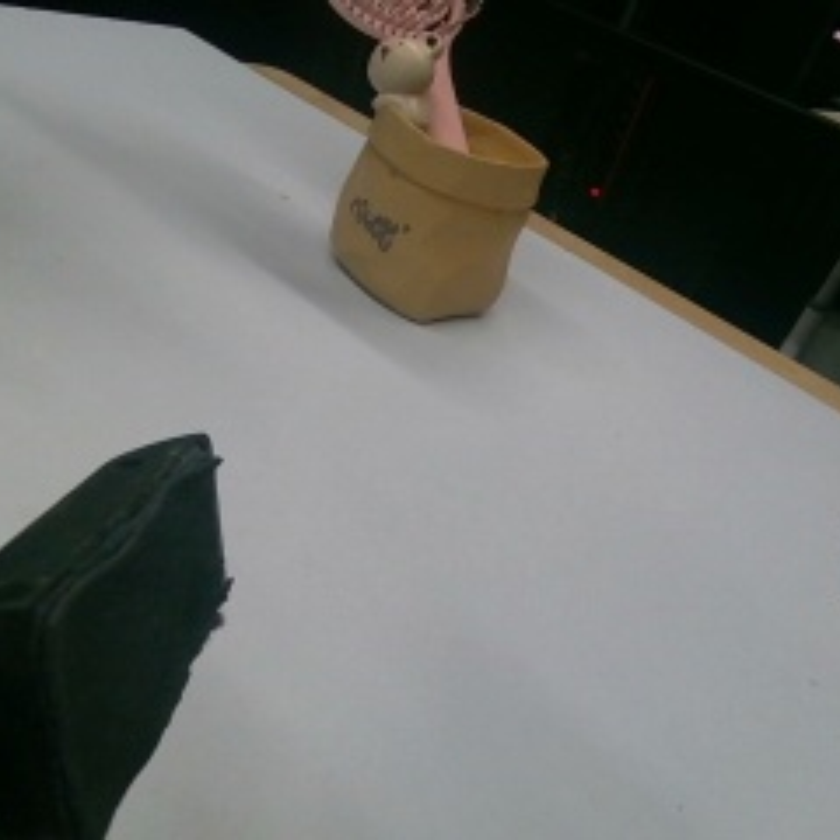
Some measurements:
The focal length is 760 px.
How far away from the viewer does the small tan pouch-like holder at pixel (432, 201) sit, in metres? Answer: Approximately 0.305 m.
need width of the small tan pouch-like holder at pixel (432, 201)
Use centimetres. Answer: Close to 7.6 cm.
